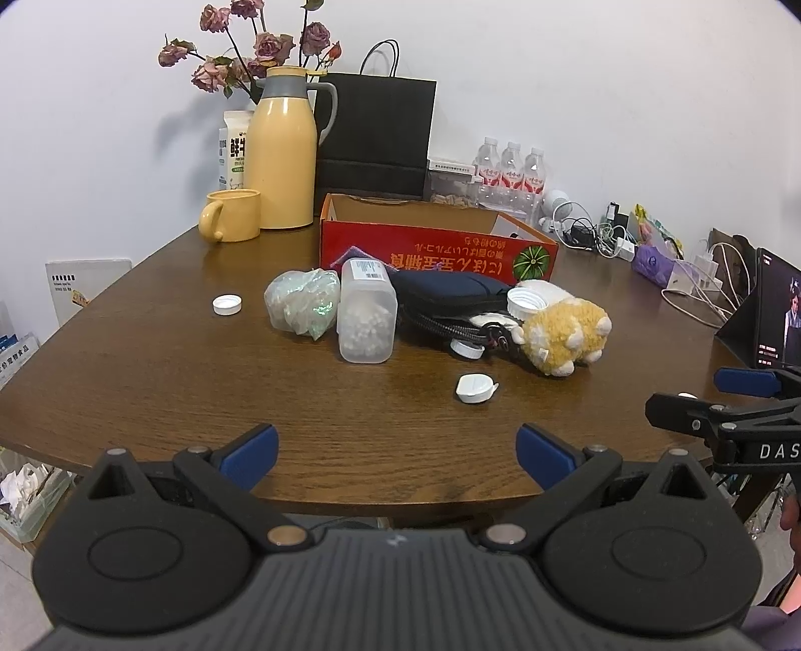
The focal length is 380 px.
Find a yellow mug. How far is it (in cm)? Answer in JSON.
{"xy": [233, 216], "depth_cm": 54.1}
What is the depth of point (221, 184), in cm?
68.9
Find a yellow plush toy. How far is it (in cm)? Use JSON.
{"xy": [566, 336], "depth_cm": 28.9}
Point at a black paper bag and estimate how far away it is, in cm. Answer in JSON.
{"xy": [376, 135], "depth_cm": 71.1}
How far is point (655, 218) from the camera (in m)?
0.93
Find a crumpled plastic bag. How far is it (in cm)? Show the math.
Position in the image: (301, 303)
Edge pixels: (295, 333), (305, 271)
Apparent span = sqrt((305 - 295)^2 + (333 - 271)^2) = 63 px
Actual span: about 5.3 cm
Distance = focal length * actual span / apparent span = 380 * 5.3 / 63 = 32.0 cm
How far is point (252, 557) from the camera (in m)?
0.05
